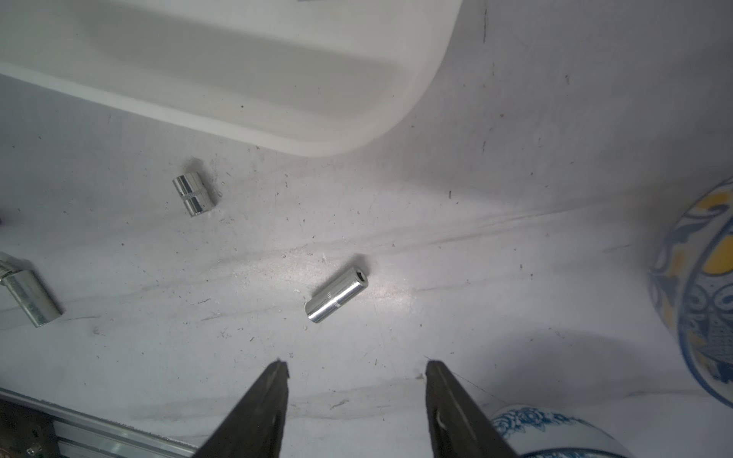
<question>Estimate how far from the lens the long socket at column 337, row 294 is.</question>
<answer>I'd estimate 18.2 cm.</answer>
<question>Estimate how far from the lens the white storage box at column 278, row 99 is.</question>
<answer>I'd estimate 16.1 cm.</answer>
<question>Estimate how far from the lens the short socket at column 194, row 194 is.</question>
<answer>I'd estimate 17.3 cm.</answer>
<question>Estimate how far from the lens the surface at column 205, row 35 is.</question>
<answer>I'd estimate 15.6 cm.</answer>
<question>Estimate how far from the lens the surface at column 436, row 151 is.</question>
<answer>I'd estimate 15.6 cm.</answer>
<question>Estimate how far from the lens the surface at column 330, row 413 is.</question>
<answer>I'd estimate 22.5 cm.</answer>
